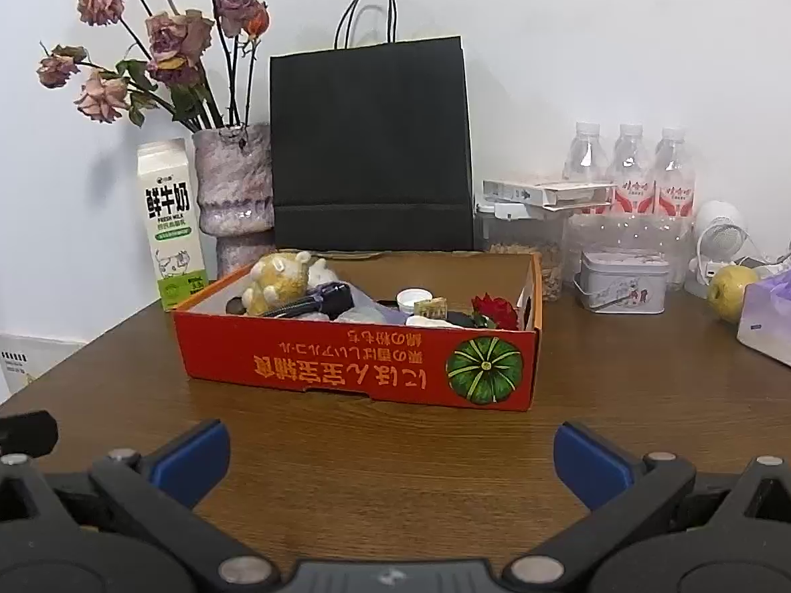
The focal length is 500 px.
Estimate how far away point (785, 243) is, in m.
0.59
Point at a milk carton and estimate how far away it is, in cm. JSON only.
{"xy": [166, 193], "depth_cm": 60.1}
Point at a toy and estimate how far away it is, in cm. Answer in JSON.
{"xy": [278, 275], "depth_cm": 49.3}
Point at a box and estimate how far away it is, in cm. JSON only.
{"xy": [386, 363], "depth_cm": 38.9}
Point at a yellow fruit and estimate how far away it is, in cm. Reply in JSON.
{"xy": [728, 284], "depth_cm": 47.9}
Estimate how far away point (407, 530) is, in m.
0.27
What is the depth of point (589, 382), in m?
0.41
